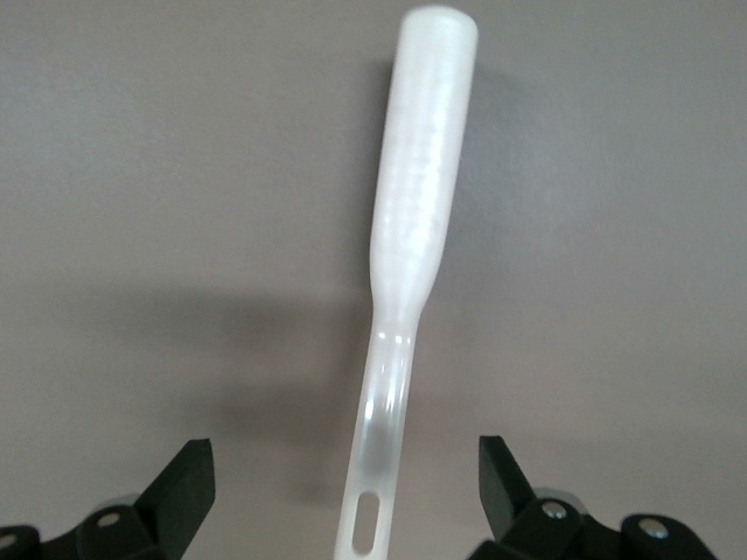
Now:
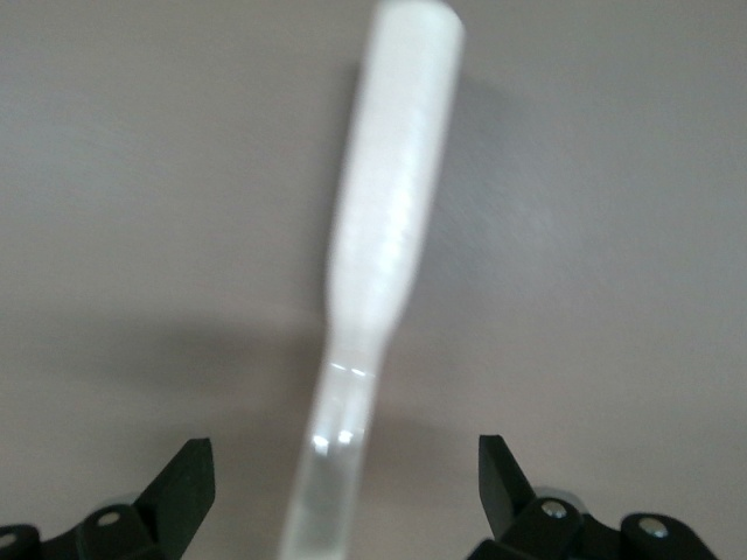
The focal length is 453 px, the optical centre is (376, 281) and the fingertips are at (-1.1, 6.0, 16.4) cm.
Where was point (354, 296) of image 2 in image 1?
[393, 277]
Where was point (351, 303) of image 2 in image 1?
[391, 283]
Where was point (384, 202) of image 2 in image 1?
[415, 193]
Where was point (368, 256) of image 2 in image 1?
[403, 241]
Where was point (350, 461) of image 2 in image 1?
[394, 424]
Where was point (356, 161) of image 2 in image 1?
[388, 159]
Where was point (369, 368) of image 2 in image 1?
[407, 339]
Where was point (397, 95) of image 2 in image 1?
[423, 99]
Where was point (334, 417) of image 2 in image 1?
[381, 384]
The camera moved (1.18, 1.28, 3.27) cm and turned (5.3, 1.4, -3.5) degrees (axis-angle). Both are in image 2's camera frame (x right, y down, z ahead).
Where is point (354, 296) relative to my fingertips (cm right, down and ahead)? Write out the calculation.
In image 1: (393, 277)
Lens distortion: small
With the camera's turn undone = (393, 277) rotated by (-5.3, -1.4, 3.5) degrees = (381, 320)
Shift in x = 381 - 354 = 27 px
Pixels from centre = 381 - 376 = 5 px
Depth = (focal length * move right - pixels from centre * move ahead) / shift = (453 * 1.18 - 5 * 3.27) / 27 = (534.54 - 16.35) / 27 = 518.19 / 27 = 19.2 cm
Right of the camera = (x - centre x) * depth / focal length = (354 - 376) * 19.2 / 453 = -0.9 cm
Down from the camera = (y - centre y) * depth / focal length = (296 - 281) * 19.2 / 453 = 0.6 cm
Offset = (right, down, depth) - fingertips = (-0.9, 0.6, 19.2) - (-1.1, 6.0, 16.4) = (0.2, -5.4, 2.8) cm
Between the fingers? no
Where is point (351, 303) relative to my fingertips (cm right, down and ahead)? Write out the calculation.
In image 1: (391, 283)
Lens distortion: small
With the camera's turn undone = (391, 283) rotated by (-5.3, -1.4, 3.5) degrees = (379, 326)
Shift in x = 379 - 351 = 28 px
Pixels from centre = 379 - 376 = 3 px
Depth = (focal length * move right - pixels from centre * move ahead) / shift = (453 * 1.18 - 3 * 3.27) / 28 = (534.54 - 9.81) / 28 = 524.73 / 28 = 18.7 cm
Right of the camera = (x - centre x) * depth / focal length = (351 - 376) * 18.7 / 453 = -1.0 cm
Down from the camera = (y - centre y) * depth / focal length = (303 - 281) * 18.7 / 453 = 0.9 cm
Offset = (right, down, depth) - fingertips = (-1.0, 0.9, 18.7) - (-1.1, 6.0, 16.4) = (0.1, -5.1, 2.3) cm
Between the fingers? no
